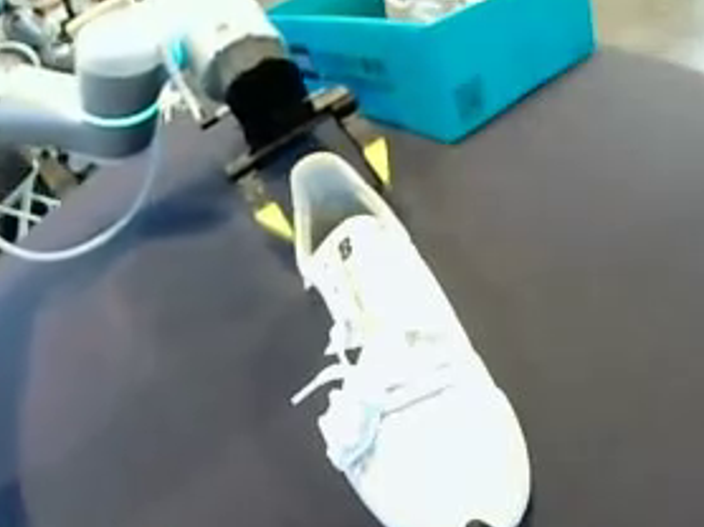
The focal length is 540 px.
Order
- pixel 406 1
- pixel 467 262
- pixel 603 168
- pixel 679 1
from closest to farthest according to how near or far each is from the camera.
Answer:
pixel 467 262
pixel 603 168
pixel 406 1
pixel 679 1

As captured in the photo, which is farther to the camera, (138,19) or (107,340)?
(107,340)

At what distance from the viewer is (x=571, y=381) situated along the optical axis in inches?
12.86

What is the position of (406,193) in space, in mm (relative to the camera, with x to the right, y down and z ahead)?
(53, -70, 525)

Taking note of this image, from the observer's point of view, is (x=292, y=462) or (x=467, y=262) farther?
(x=467, y=262)

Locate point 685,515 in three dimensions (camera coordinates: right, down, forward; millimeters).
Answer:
(192, 137, 236)

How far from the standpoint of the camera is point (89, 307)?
583 mm

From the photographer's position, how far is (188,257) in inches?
22.72

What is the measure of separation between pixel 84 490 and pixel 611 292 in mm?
463

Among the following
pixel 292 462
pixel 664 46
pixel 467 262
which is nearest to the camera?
pixel 292 462

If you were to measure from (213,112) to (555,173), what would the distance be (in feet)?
1.092

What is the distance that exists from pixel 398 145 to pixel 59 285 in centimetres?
48.1

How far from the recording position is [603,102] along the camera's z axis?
551 mm

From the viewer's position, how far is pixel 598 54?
0.639 metres

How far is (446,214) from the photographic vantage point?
48.5 centimetres

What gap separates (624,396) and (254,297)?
328mm

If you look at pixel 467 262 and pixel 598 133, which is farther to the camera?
pixel 598 133

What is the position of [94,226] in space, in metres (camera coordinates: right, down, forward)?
(-0.384, -0.068, 0.737)

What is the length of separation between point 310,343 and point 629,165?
1.122 ft

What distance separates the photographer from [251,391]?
1.338 ft

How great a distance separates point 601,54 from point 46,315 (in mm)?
810

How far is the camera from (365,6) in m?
0.830

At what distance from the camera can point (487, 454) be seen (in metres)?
0.244
